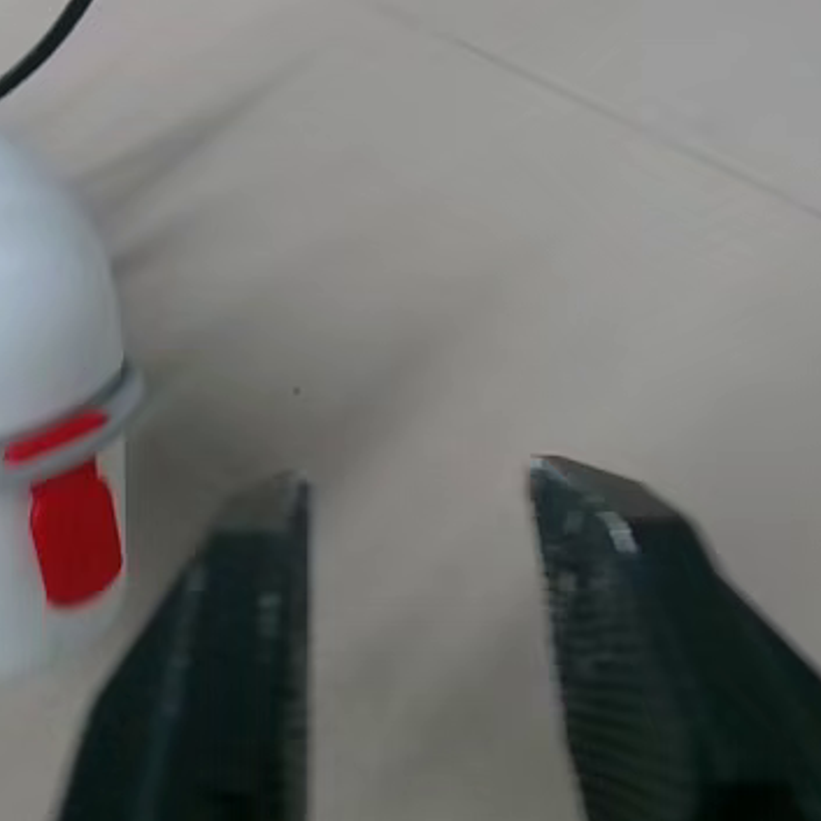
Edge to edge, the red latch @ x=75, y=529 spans 1.4cm.
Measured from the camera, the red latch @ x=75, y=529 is 14.2cm away.
